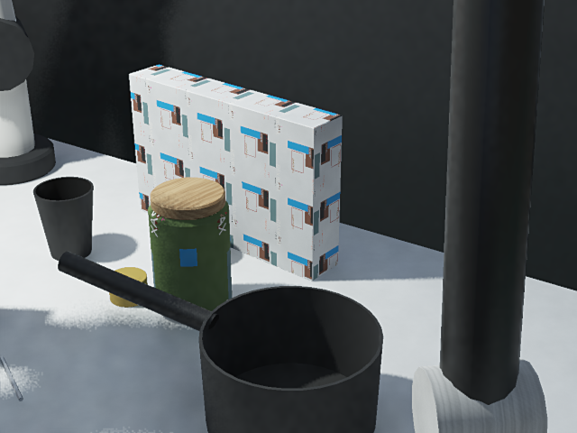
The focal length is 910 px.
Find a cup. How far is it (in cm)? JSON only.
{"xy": [66, 216], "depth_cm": 110.9}
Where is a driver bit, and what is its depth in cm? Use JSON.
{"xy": [11, 379], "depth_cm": 92.3}
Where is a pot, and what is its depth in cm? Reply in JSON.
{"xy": [270, 354], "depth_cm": 93.9}
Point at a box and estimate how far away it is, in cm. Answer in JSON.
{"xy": [248, 158], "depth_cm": 109.8}
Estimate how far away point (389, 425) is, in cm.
86.5
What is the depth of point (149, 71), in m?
1.196
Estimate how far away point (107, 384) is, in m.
0.921
